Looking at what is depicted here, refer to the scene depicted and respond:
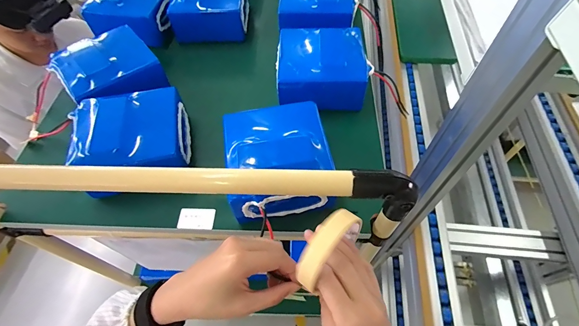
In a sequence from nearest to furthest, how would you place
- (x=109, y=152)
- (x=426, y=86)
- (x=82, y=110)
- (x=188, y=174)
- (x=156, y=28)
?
(x=188, y=174), (x=109, y=152), (x=82, y=110), (x=156, y=28), (x=426, y=86)

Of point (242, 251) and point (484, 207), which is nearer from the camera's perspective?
point (242, 251)

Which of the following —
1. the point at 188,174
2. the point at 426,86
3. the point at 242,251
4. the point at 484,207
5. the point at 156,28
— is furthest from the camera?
the point at 426,86

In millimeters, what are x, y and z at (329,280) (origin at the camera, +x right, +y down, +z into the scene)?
(37, 108, 280)

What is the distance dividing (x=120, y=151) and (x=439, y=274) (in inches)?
29.19

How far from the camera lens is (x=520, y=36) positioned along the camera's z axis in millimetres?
351

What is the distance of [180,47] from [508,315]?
1327mm

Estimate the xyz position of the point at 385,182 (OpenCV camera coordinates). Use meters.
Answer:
(0.100, 0.020, 0.319)

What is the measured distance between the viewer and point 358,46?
0.52m

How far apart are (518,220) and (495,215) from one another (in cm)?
8.0

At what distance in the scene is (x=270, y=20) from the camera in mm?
719

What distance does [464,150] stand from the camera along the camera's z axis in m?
0.48

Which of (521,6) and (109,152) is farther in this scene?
(109,152)

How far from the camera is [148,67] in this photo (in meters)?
0.53

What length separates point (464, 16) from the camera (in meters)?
0.55

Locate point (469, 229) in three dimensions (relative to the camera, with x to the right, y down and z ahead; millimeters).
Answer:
(520, 193, 884)

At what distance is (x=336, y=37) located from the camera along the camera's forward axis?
1.739 feet

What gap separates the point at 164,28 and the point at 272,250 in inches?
22.68

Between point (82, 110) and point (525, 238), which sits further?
point (525, 238)

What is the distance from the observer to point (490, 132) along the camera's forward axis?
0.44 meters

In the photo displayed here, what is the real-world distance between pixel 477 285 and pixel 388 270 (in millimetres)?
340

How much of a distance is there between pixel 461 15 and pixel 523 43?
0.803 feet

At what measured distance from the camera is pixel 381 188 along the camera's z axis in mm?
318
